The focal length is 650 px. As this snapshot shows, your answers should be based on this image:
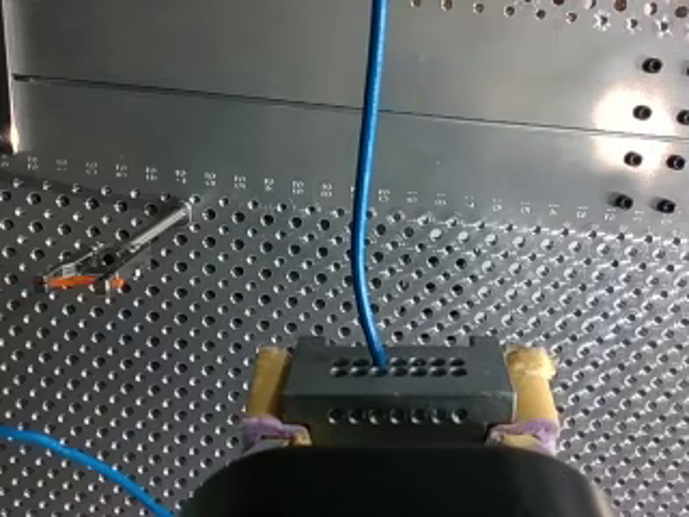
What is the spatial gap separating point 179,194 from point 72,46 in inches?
4.45

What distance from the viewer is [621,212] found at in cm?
44.4

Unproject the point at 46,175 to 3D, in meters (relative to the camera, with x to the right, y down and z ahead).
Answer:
(-0.202, -0.056, 0.461)

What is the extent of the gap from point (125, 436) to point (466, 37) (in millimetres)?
386

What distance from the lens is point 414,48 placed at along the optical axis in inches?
16.67

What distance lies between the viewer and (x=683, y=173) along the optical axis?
0.434 m

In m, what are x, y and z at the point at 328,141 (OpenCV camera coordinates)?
(-0.011, -0.079, 0.443)

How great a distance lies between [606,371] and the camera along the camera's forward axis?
47.7 cm

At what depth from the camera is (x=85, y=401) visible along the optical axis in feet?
1.663

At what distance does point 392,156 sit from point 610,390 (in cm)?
24.5

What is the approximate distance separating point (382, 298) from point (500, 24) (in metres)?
0.201

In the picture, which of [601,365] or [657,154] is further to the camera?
[601,365]

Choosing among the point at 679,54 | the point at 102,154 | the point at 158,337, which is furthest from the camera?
the point at 158,337

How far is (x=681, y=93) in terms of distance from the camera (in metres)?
0.420

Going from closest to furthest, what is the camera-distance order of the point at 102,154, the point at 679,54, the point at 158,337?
1. the point at 679,54
2. the point at 102,154
3. the point at 158,337

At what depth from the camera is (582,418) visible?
0.489m

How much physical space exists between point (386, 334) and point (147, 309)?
0.175 meters

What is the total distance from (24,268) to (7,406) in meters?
0.112

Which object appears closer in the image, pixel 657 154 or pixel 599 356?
pixel 657 154

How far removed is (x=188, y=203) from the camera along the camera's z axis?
460 millimetres

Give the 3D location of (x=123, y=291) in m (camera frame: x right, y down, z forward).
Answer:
(-0.159, 0.024, 0.483)

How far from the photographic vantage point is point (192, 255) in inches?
18.60
